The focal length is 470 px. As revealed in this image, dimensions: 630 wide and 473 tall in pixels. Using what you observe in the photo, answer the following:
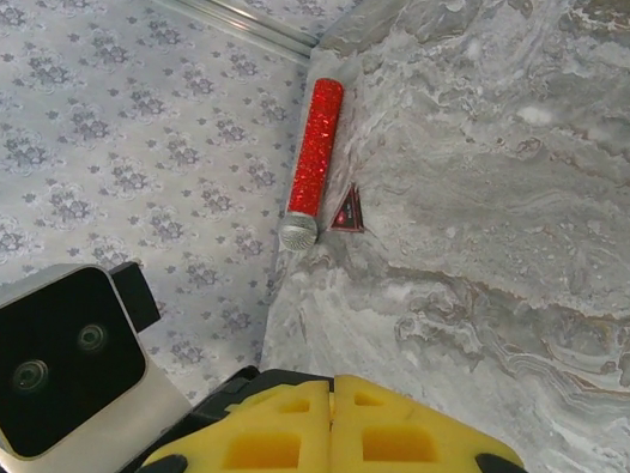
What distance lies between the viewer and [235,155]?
29.48 inches

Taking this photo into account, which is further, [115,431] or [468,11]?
[468,11]

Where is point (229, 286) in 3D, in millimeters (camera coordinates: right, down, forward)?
(-132, 78, 728)

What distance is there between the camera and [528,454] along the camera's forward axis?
29.8 centimetres

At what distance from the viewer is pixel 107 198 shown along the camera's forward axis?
654 mm

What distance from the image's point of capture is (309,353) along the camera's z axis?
568 mm

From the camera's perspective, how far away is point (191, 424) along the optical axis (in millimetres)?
150

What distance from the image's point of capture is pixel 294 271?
0.655m

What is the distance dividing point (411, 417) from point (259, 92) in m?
0.759

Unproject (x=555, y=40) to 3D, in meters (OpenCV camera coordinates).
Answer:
(0.182, -0.149, 0.344)

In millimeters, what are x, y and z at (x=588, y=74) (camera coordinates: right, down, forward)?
(189, -112, 314)

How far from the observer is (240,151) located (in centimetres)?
75.4

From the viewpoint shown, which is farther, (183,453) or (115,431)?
(115,431)

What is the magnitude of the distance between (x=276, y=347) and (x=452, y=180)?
36.2 centimetres

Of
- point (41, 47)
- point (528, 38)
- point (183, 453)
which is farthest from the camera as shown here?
point (41, 47)

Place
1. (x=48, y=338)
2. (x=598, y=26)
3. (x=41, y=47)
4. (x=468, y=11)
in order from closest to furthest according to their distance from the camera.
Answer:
(x=48, y=338)
(x=598, y=26)
(x=468, y=11)
(x=41, y=47)

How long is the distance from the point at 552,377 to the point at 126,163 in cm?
59.6

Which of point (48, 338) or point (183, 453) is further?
point (48, 338)

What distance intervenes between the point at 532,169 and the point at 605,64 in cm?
8.3

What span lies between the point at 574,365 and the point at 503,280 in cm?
7.8

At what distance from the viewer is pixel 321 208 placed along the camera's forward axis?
2.030ft

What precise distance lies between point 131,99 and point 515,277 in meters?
0.583

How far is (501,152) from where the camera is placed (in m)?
0.369
